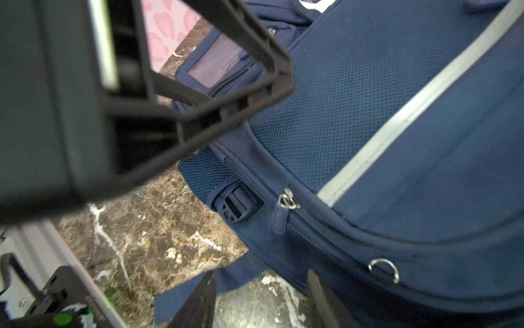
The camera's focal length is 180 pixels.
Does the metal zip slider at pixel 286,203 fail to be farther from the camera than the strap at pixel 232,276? yes
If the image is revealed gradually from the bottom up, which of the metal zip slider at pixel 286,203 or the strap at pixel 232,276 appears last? the metal zip slider
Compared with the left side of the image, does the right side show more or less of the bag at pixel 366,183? more
